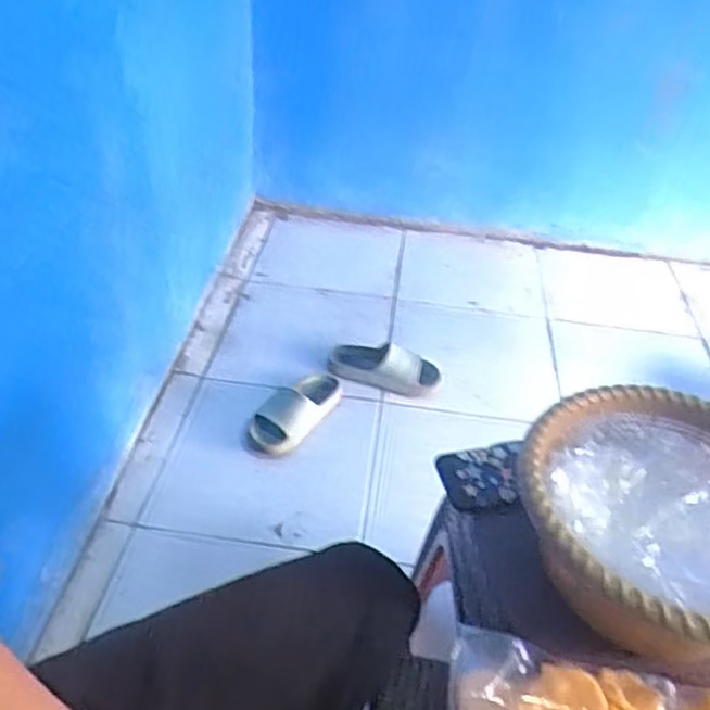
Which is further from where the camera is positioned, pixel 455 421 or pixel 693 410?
pixel 455 421

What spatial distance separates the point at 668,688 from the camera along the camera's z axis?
58.2cm

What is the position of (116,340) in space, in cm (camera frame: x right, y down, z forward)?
(-43.1, -2.6, 122.6)

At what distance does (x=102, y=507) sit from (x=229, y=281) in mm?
760

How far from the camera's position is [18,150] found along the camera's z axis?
0.808 meters

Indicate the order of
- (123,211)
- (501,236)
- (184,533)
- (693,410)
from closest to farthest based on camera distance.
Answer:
(693,410) < (123,211) < (184,533) < (501,236)

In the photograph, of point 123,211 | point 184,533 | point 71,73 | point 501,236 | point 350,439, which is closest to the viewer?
point 71,73

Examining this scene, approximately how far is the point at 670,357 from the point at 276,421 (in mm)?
1017

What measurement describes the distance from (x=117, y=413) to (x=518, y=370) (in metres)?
1.003

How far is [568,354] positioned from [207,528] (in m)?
1.006

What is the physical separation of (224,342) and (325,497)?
570mm

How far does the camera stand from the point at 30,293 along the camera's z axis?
902mm

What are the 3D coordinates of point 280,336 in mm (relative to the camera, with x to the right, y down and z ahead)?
(-188, -48, 1713)

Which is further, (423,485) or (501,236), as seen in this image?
(501,236)

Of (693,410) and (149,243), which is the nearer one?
(693,410)

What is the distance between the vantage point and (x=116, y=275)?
1.144 m

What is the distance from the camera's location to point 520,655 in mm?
572

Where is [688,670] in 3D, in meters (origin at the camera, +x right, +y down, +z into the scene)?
(0.299, 0.283, 0.608)

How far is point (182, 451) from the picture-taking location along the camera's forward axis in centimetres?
137.9

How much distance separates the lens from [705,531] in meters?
0.625

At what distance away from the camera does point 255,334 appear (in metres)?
1.705

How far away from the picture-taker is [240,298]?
71.04 inches

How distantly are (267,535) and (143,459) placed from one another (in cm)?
30.9
